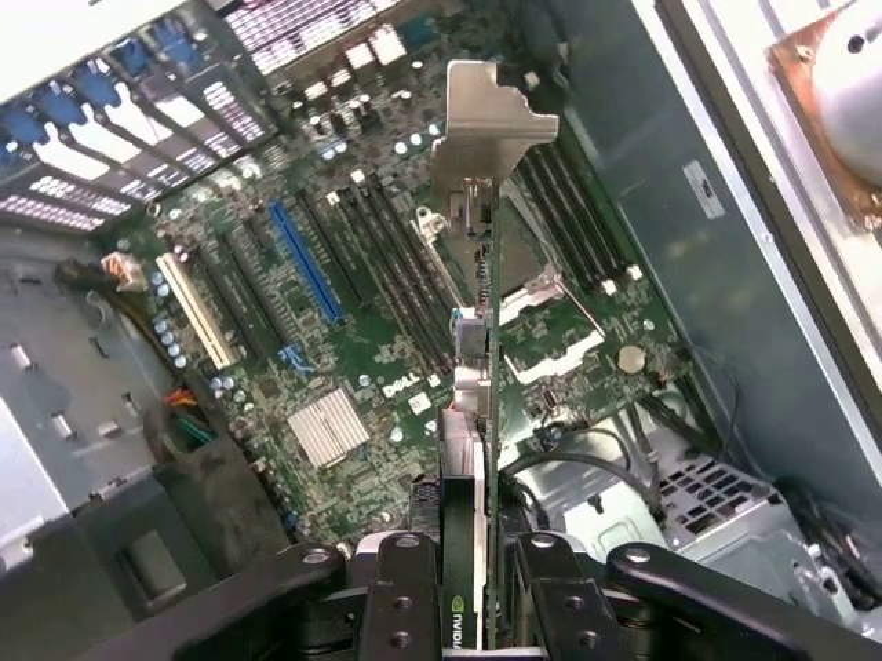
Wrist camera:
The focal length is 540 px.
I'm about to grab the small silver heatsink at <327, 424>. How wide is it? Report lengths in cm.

~4.5 cm

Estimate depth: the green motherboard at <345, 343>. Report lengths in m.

~0.380 m

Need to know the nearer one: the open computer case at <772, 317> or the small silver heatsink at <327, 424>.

The open computer case

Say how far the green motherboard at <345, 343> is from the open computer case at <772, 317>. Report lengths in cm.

~25.7 cm

